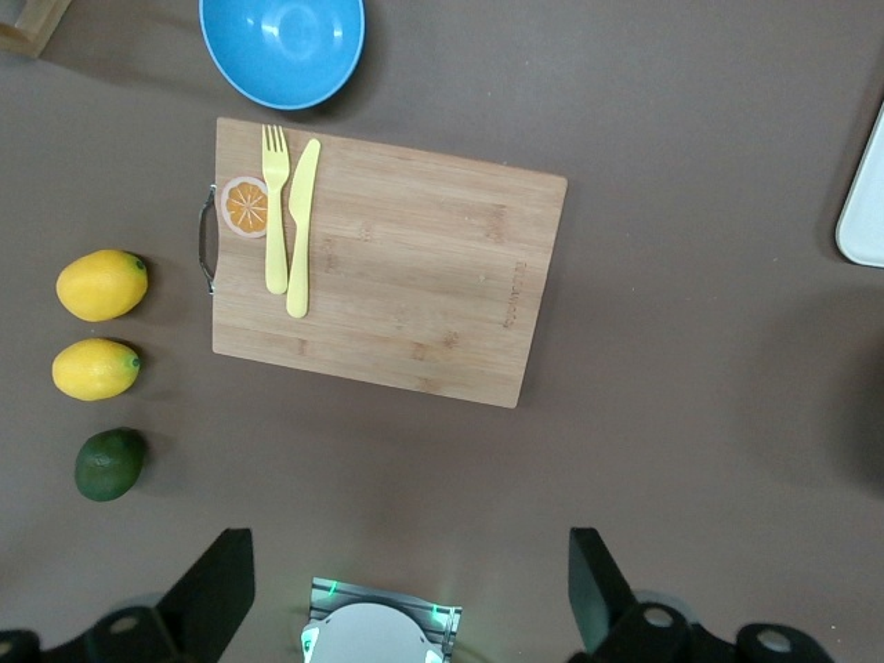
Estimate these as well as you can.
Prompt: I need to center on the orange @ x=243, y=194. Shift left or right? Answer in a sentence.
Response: In the photo, the orange @ x=243, y=194 is found to the left of the gripper.

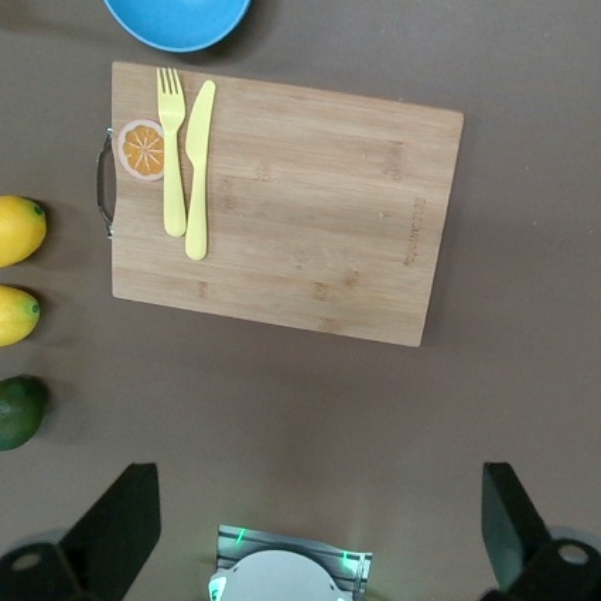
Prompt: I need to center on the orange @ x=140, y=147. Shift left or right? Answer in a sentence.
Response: In the photo, the orange @ x=140, y=147 is found to the left of the gripper.

